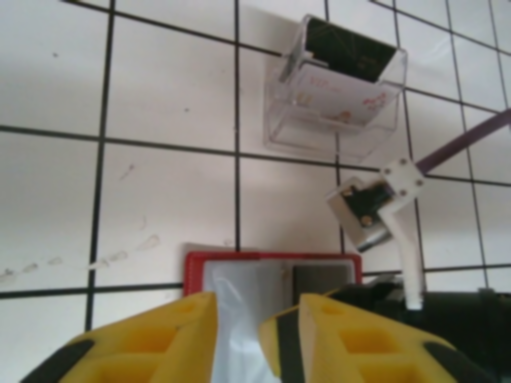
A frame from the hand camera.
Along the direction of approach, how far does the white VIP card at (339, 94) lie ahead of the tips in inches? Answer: 7.7
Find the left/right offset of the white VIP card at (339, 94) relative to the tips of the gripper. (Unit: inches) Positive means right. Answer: 2.6
